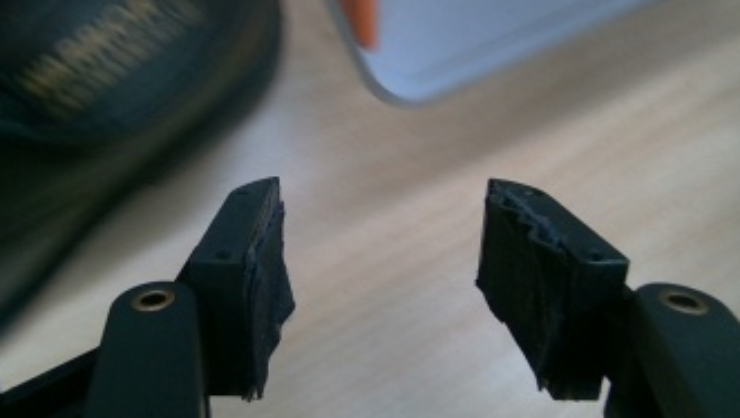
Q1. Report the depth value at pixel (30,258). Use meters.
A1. 0.179 m.

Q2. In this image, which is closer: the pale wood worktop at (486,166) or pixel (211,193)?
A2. Pixel (211,193).

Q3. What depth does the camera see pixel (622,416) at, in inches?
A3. 2.9 in.

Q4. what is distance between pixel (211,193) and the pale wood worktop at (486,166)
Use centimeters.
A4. 13.1 cm.

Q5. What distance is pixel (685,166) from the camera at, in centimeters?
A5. 27.8 cm.

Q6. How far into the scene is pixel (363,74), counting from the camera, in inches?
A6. 8.8 in.

